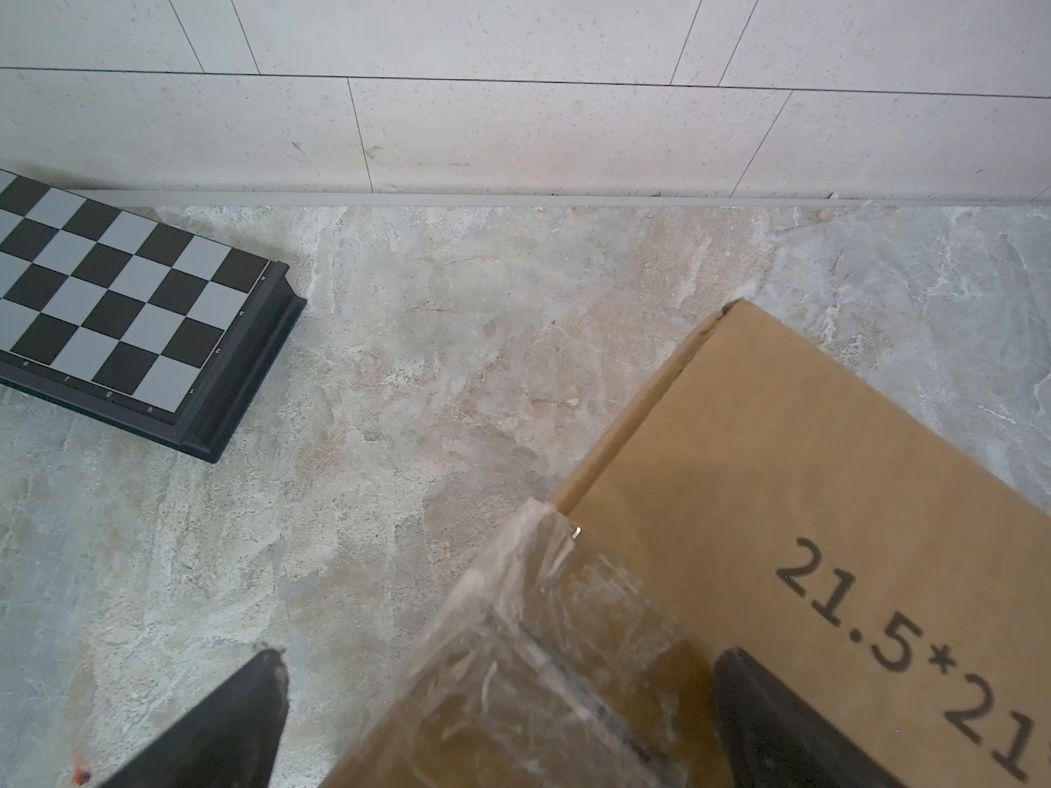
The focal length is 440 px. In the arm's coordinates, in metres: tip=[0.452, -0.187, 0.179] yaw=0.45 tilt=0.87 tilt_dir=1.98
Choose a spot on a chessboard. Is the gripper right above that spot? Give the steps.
Chessboard: pixel (127, 318)
Where the gripper would land: (477, 642)
Error right in the image ~ -0.221 m
Error up in the image ~ 0.173 m
Image right, in the arm's axes = (cos(yaw), sin(yaw)) = (cos(0.45), sin(0.45)) = (0.900, 0.435)
Image up, in the arm's axes = (-sin(yaw), cos(yaw)) = (-0.435, 0.900)
Move = error right * image right + error up * image up = -0.221 * (0.900, 0.435) + 0.173 * (-0.435, 0.900) = (-0.274, 0.060) m
New position = tip + move = (0.452, -0.187) + (-0.274, 0.060) = (0.178, -0.127) m
Distance to move = sqrt((-0.274)**2 + 0.060**2) = 0.280 m
Lined up (within 0.02 m)? 0.280 >= 0.02, so no
